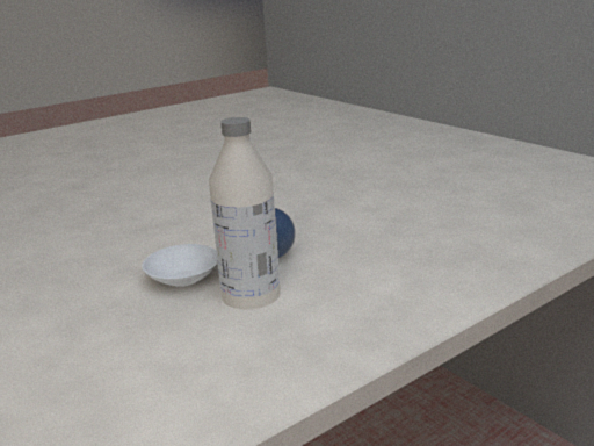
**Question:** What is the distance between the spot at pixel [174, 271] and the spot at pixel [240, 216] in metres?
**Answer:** 0.173

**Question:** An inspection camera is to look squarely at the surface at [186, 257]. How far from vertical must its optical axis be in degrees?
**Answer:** 41

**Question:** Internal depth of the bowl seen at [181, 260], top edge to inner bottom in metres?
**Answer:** 0.023

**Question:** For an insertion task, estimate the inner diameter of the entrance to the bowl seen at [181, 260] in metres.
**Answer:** 0.087

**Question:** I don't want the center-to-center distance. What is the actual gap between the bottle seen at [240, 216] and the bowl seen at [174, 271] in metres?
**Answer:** 0.015

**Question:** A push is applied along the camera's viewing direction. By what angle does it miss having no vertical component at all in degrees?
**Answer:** 23

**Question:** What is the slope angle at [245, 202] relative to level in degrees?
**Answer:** 90

